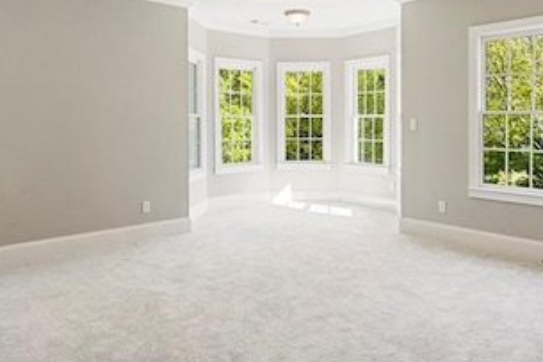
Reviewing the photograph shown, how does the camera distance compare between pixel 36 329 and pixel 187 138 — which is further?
pixel 187 138

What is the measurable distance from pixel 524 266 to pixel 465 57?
6.88 ft

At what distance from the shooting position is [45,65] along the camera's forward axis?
5102 mm

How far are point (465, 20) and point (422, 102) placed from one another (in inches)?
38.9

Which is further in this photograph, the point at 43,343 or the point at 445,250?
the point at 445,250

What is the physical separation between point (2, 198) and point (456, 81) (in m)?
4.46

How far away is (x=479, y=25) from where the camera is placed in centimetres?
511

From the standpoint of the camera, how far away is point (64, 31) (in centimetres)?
518

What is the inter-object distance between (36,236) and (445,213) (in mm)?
4012

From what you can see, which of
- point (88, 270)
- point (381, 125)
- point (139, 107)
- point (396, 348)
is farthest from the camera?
point (381, 125)

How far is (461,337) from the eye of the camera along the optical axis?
3.20 metres

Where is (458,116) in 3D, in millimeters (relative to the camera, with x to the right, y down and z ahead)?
(1948, -674, 5450)

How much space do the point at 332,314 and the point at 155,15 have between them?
3.79 metres

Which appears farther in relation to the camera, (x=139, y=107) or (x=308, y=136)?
(x=308, y=136)

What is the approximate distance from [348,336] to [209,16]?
195 inches

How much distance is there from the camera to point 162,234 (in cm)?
607

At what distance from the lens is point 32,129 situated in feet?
16.8

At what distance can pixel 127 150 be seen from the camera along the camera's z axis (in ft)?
18.9

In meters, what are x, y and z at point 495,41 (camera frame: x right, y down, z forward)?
(2.24, -1.38, 5.12)

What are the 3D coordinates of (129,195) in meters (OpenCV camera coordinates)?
(-1.46, 0.12, 5.82)

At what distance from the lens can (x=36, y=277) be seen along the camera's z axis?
4.67 m

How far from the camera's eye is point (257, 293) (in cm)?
411

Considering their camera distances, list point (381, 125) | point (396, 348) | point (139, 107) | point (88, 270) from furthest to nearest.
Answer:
point (381, 125) → point (139, 107) → point (88, 270) → point (396, 348)
